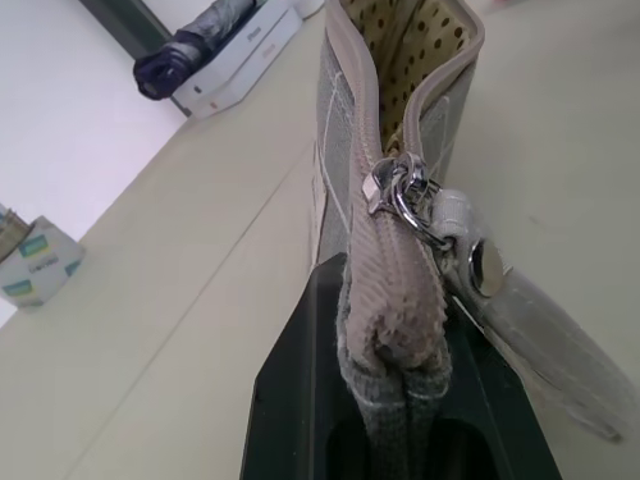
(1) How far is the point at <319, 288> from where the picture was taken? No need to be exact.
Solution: 77 millimetres
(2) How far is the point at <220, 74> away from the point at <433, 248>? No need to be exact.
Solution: 544 millimetres
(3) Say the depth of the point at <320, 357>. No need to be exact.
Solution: 66 millimetres
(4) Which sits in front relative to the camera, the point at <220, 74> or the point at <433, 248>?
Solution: the point at <433, 248>
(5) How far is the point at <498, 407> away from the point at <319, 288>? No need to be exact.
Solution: 30 millimetres
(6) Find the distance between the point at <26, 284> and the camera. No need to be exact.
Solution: 510 millimetres
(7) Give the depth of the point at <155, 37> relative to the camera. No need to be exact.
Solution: 928 millimetres
